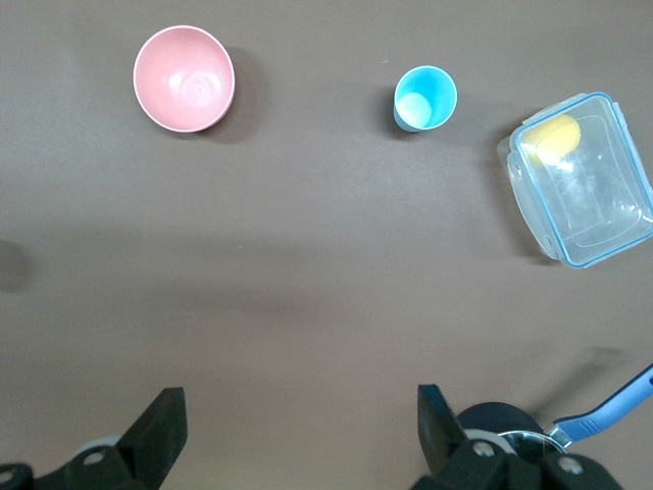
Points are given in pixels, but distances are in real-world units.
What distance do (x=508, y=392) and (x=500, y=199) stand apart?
0.983ft

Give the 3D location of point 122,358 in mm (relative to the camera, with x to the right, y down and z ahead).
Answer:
(-327, 178, 621)

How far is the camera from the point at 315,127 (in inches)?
22.47

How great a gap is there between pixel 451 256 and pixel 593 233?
7.26 inches

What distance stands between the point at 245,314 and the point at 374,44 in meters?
0.439

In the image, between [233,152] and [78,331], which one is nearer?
[233,152]

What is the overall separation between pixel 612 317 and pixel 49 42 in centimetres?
92.7

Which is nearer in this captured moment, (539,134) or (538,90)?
(539,134)

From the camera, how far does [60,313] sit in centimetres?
61.5

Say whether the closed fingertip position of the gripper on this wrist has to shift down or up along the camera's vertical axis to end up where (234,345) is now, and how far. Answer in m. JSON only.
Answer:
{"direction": "down", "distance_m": 0.094}

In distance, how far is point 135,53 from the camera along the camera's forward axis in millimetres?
565

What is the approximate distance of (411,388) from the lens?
0.614m

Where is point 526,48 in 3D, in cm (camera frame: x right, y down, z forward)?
(27.8, -27.9, 55.0)

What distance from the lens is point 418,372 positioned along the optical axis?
2.004 feet

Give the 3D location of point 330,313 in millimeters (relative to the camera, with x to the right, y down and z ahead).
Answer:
(2, 103, 603)

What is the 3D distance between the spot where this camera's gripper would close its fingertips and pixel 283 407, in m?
0.504

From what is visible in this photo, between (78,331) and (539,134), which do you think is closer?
(539,134)

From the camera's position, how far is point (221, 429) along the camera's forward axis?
63.1 cm

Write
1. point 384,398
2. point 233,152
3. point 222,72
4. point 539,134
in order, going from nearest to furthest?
1. point 539,134
2. point 222,72
3. point 233,152
4. point 384,398

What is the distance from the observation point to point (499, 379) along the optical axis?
609 mm

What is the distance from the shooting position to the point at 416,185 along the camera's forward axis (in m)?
0.577

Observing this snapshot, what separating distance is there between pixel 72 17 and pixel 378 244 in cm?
54.7

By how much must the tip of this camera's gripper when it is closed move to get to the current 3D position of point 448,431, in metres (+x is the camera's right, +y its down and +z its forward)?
(0.046, -0.005, -0.048)

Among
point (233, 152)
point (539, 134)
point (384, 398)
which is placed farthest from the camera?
point (384, 398)

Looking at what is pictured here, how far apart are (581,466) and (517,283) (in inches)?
21.43

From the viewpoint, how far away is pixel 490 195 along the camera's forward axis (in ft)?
1.890

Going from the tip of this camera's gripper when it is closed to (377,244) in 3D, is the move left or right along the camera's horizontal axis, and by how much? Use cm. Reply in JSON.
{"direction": "right", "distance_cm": 8.2}
